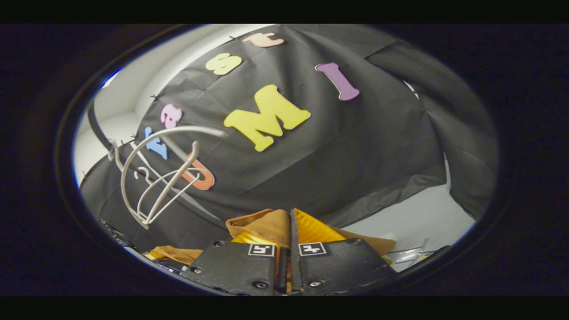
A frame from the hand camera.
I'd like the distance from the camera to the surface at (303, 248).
0.070 meters.
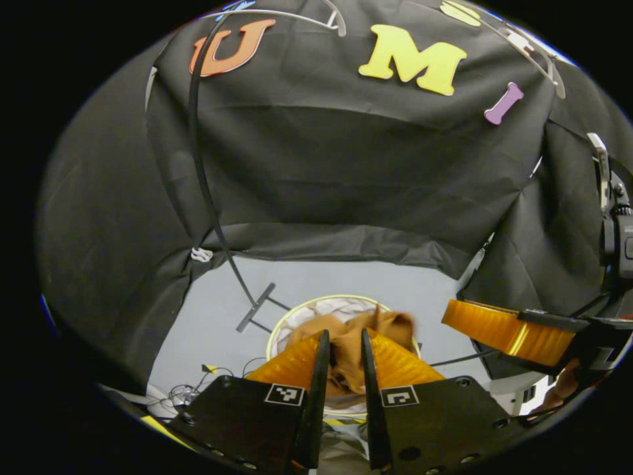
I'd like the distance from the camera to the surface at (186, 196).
0.777 meters.
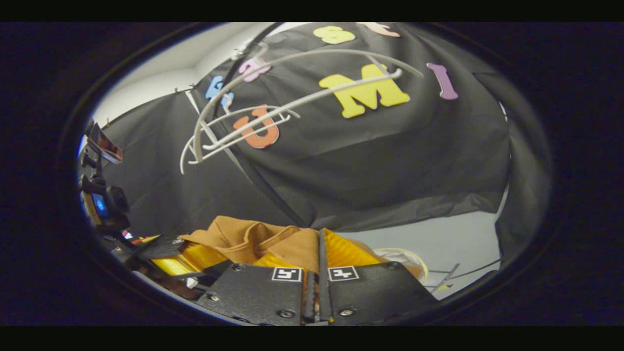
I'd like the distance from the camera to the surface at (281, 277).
0.061 meters.
